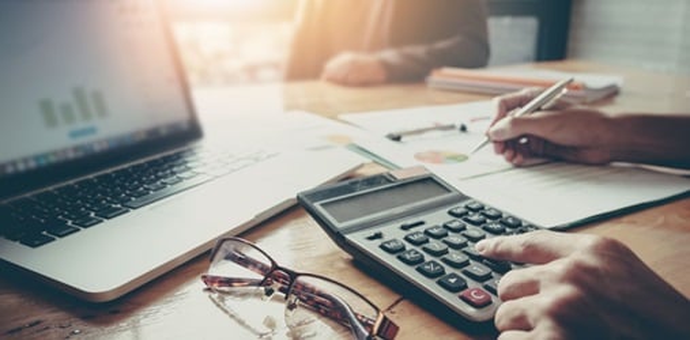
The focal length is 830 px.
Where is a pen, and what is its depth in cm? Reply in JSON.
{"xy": [535, 105], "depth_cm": 84.8}
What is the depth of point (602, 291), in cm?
53.8
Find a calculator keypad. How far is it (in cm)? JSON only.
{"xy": [448, 255], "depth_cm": 58.3}
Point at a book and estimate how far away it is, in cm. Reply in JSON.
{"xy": [524, 80], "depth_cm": 116.1}
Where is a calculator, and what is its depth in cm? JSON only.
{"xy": [419, 238], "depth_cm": 59.9}
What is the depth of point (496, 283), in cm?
55.9
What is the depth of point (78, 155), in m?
0.75
